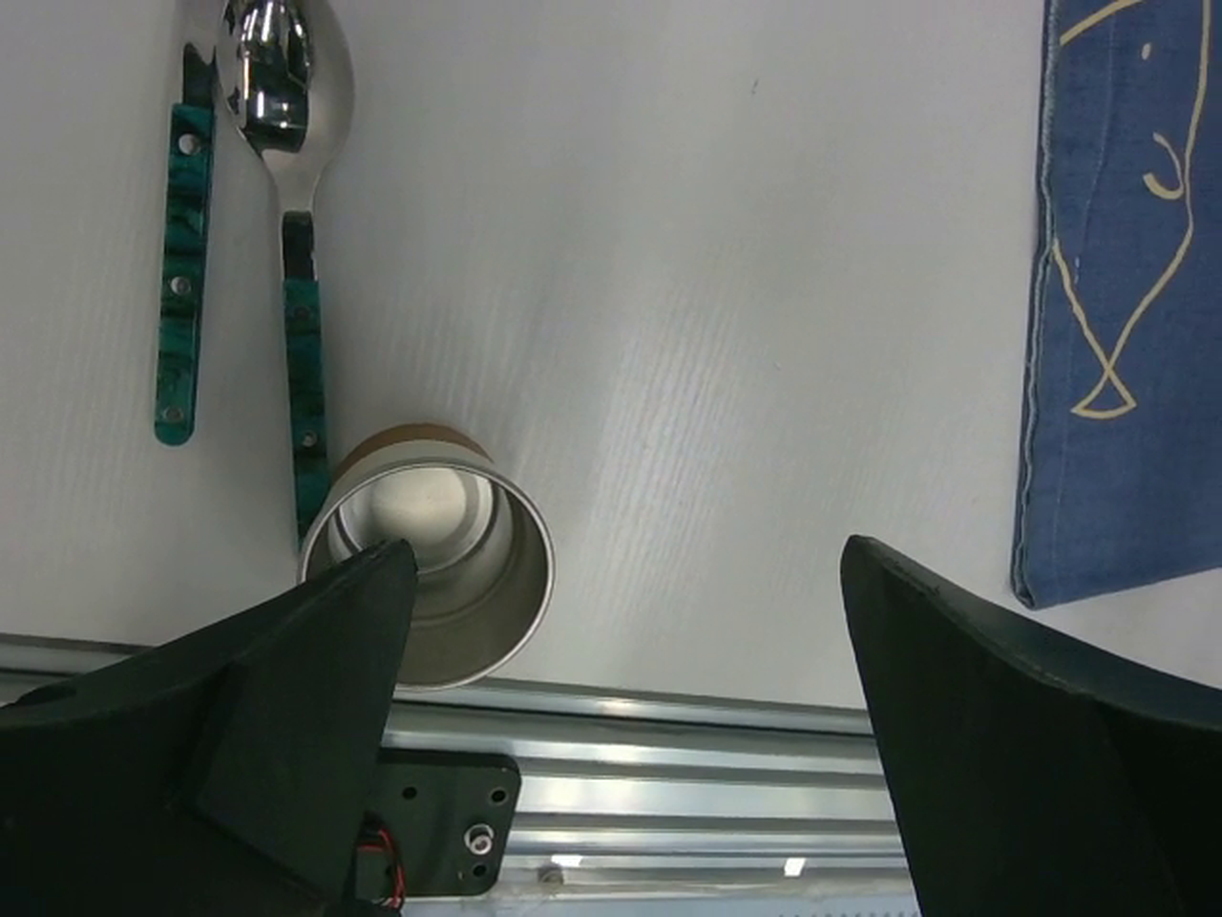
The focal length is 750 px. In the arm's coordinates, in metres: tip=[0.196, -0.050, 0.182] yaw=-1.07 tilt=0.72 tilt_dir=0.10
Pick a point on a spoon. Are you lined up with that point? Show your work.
Spoon: pixel (281, 48)
Going straight down, the gripper lands at: (495, 421)
Offset right in the image ~ -0.067 m
Offset up in the image ~ 0.128 m
Image right, in the arm's axes = (cos(yaw), sin(yaw)) = (cos(-1.07), sin(-1.07)) = (0.480, -0.877)
Image up, in the arm's axes = (-sin(yaw), cos(yaw)) = (0.877, 0.480)
Move = offset right * image right + offset up * image up = -0.067 * (0.480, -0.877) + 0.128 * (0.877, 0.480) = (0.080, 0.120) m
New position = tip + move = (0.196, -0.050) + (0.080, 0.120) = (0.276, 0.070) m
Length of the move = sqrt(0.080**2 + 0.120**2) = 0.144 m
Lined up (within 0.02 m)? 0.144 >= 0.02, so no
